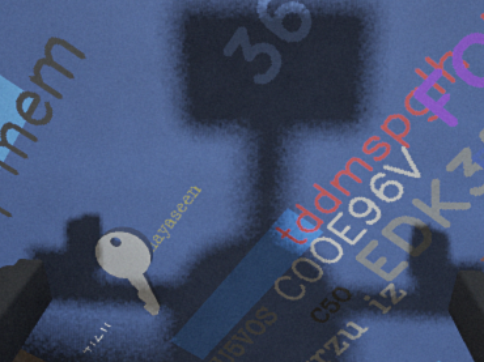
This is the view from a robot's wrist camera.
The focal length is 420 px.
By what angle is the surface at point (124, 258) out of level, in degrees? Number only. 0
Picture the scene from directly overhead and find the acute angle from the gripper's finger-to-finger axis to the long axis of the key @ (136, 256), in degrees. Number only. 53
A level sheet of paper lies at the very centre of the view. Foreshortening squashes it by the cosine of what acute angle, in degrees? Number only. 26
